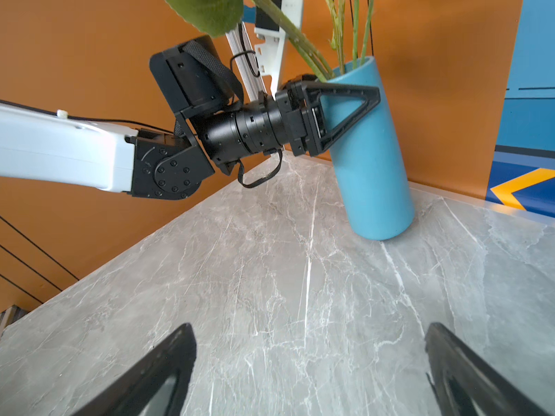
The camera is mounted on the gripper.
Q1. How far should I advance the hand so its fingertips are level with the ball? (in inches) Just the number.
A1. Not found

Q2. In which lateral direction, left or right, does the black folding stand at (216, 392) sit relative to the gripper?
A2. Not in frame

Q3. Relative to the gripper, how far over to the left or right is the blue vase at (372, 172)? (in inches) Just the number. Use signs: + is right.
A3. 3.2

